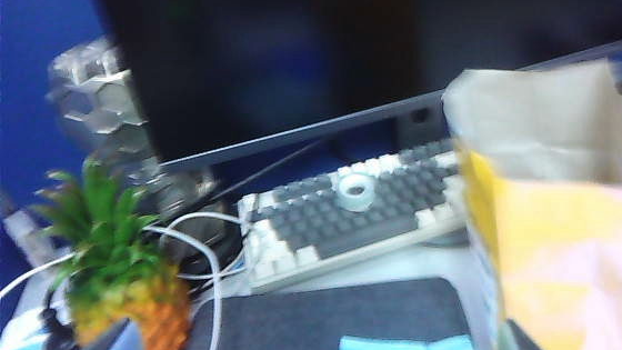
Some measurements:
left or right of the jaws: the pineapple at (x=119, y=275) left
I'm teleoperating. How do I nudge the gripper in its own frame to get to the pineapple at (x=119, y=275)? left 20.7 centimeters, then down 25.0 centimeters, then forward 25.6 centimeters
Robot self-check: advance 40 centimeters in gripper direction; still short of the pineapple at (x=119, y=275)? no
